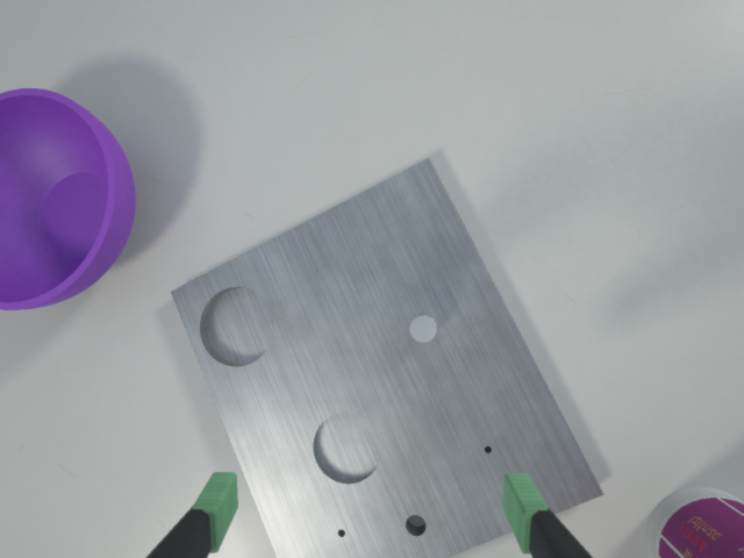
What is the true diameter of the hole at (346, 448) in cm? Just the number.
4.2
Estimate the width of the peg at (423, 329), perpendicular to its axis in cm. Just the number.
1.5
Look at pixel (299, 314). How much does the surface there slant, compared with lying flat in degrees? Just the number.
0
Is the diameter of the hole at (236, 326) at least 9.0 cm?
no
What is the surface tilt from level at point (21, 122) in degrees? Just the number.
67
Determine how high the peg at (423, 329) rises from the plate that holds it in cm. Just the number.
2.0
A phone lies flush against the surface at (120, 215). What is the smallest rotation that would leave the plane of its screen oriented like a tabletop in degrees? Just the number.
84
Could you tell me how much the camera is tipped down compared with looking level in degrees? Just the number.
80
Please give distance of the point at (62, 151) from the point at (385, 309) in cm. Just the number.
26.0
